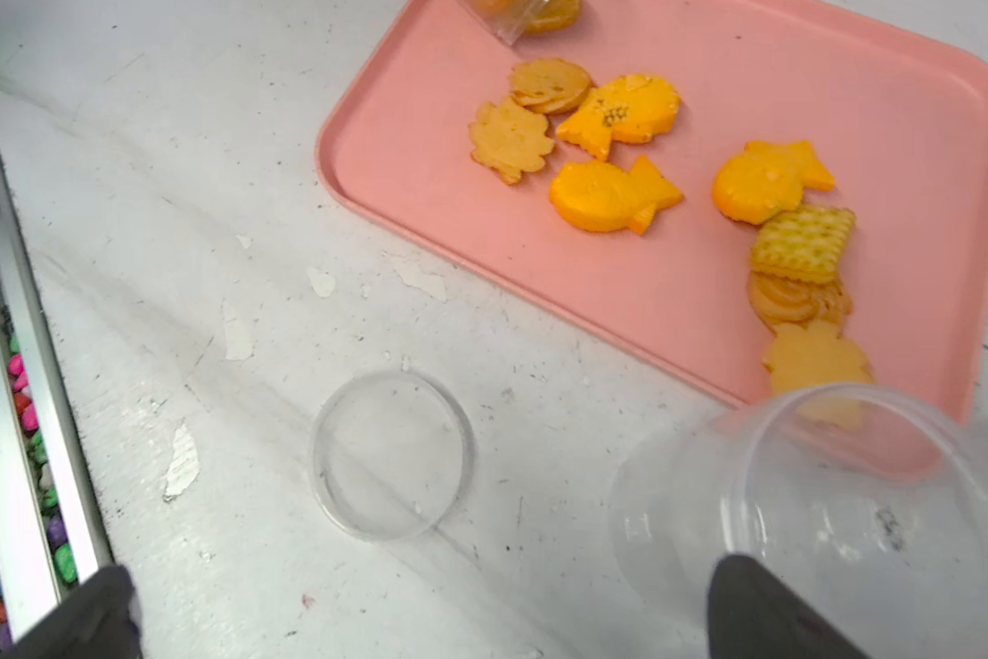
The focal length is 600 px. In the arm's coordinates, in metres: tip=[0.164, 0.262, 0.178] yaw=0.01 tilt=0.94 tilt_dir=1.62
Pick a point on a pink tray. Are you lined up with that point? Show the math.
Pink tray: at (824, 37)
Going straight down, the gripper lands at: (447, 588)
Gap right in the image ≈ 0.213 m
Gap up in the image ≈ 0.253 m
Image right, in the arm's axes = (cos(yaw), sin(yaw)) = (cos(0.01), sin(0.01)) = (1.000, 0.010)
Image up, in the arm's axes = (-sin(yaw), cos(yaw)) = (-0.010, 1.000)
Move = gap right × image right + gap up × image up = 0.213 × (1.000, 0.010) + 0.253 × (-0.010, 1.000) = (0.210, 0.255) m
New position = tip + move = (0.164, 0.262) + (0.210, 0.255) = (0.374, 0.517) m
Length of the move = √(0.210² + 0.255²) = 0.330 m
Lined up (within 0.02 m)? 0.330 ≥ 0.02, so no
